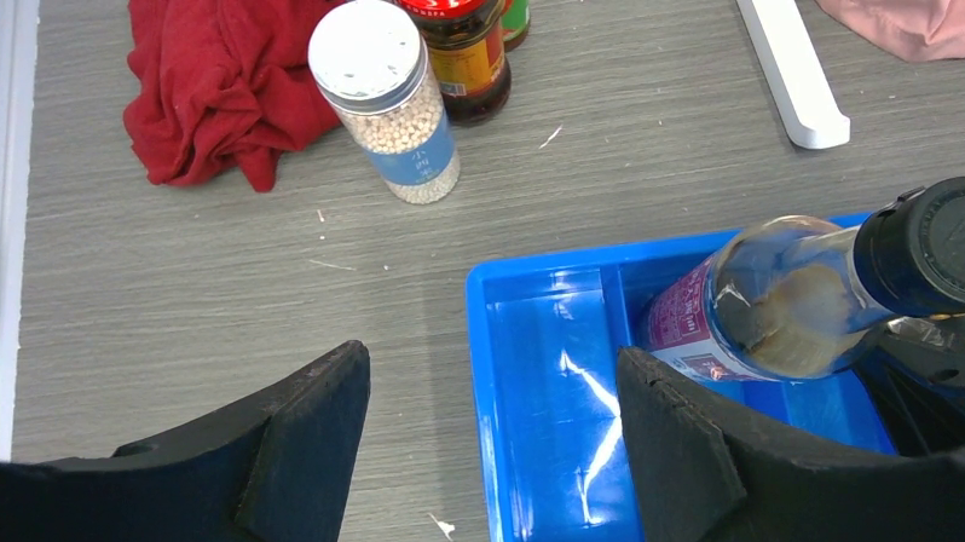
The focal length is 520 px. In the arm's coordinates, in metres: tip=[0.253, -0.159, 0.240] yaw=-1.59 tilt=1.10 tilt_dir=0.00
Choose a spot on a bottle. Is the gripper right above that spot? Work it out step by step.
Bottle: at (775, 313)
Where the gripper would land: (506, 390)
Gap right in the picture ≈ 0.098 m
Gap up in the picture ≈ 0.018 m
Picture right, in the arm's axes = (cos(yaw), sin(yaw)) = (cos(-1.59), sin(-1.59)) = (-0.019, -1.000)
Picture up, in the arm's axes = (-sin(yaw), cos(yaw)) = (1.000, -0.019)
Move = gap right · picture right + gap up · picture up = 0.098 · (-0.019, -1.000) + 0.018 · (1.000, -0.019) = (0.016, -0.098) m
New position = tip + move = (0.253, -0.159) + (0.016, -0.098) = (0.269, -0.257) m
Distance to move = √(0.016² + (-0.098)²) = 0.099 m
Lined up (within 0.02 m)? 0.099 ≥ 0.02, so no
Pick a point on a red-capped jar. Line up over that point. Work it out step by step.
Red-capped jar: at (458, 23)
Where the gripper would land: (506, 390)
Gap right in the picture ≈ -0.024 m
Gap up in the picture ≈ 0.196 m
Picture right, in the arm's axes = (cos(yaw), sin(yaw)) = (cos(-1.59), sin(-1.59)) = (-0.019, -1.000)
Picture up, in the arm's axes = (-sin(yaw), cos(yaw)) = (1.000, -0.019)
Move = gap right · picture right + gap up · picture up = -0.024 · (-0.019, -1.000) + 0.196 · (1.000, -0.019) = (0.196, 0.020) m
New position = tip + move = (0.253, -0.159) + (0.196, 0.020) = (0.449, -0.139) m
Distance to move = √(0.196² + 0.020²) = 0.197 m
Lined up before moving (within 0.02 m)? 0.197 ≥ 0.02, so no
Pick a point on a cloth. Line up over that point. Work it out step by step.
Cloth: at (230, 108)
Where the gripper would land: (506, 390)
Gap right in the picture ≈ -0.185 m
Gap up in the picture ≈ 0.183 m
Picture right, in the arm's axes = (cos(yaw), sin(yaw)) = (cos(-1.59), sin(-1.59)) = (-0.019, -1.000)
Picture up, in the arm's axes = (-sin(yaw), cos(yaw)) = (1.000, -0.019)
Move = gap right · picture right + gap up · picture up = -0.185 · (-0.019, -1.000) + 0.183 · (1.000, -0.019) = (0.187, 0.182) m
New position = tip + move = (0.253, -0.159) + (0.187, 0.182) = (0.440, 0.023) m
Distance to move = √(0.187² + 0.182²) = 0.261 m
Lined up before moving (within 0.02 m)? 0.261 ≥ 0.02, so no
